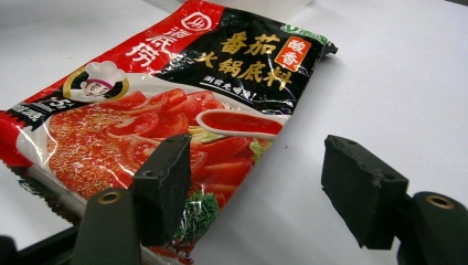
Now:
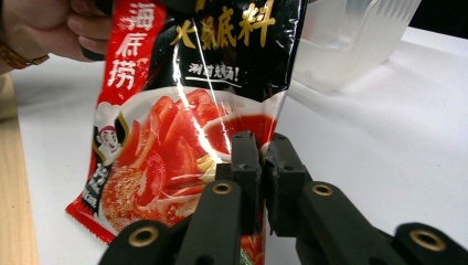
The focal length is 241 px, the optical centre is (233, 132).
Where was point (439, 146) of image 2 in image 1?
[350, 72]
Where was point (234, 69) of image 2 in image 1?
moved
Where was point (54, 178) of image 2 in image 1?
out of view
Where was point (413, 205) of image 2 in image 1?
[324, 120]
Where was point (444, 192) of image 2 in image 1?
[349, 108]
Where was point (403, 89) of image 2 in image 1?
[325, 27]
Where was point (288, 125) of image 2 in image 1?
hidden
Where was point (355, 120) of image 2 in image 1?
hidden
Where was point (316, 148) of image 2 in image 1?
hidden
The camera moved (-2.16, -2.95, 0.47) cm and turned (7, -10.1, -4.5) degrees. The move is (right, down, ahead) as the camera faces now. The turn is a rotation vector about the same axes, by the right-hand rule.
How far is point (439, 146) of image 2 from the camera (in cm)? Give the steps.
Same point in image 1: (350, 72)
Lens distortion: small
With the camera's turn undone = (350, 72) rotated by (-7, 10.1, 4.5) degrees = (408, 109)
Parallax in y = 109 - 146 = -37 px
Pixels from centre = 109 - 132 = -23 px
Depth = (focal length * move down - pixels from centre * move ahead) / parallax = (241 * (-2.95) - (-23) * 0.47) / (-37) = (-710.95 - (-10.81)) / (-37) = -700.14 / (-37) = 18.9 cm
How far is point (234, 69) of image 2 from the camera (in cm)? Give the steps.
Same point in image 1: it moved, so can't triangulate
Estimated depth ~ 12.2 cm
